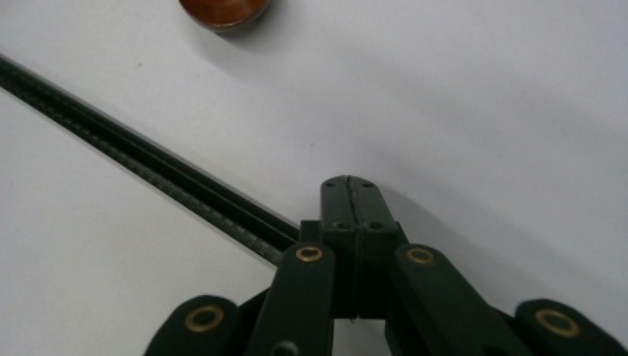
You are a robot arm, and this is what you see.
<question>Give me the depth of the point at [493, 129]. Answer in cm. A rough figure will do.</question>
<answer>11cm.</answer>
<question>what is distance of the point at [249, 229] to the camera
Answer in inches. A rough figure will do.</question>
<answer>4in.</answer>
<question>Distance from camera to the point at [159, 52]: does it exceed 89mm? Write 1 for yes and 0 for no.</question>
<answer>1</answer>
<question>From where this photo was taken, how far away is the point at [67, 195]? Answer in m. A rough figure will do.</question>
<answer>0.12m.</answer>
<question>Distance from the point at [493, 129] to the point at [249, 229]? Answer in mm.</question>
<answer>89mm.</answer>
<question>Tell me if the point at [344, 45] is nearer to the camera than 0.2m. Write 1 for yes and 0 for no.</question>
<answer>1</answer>
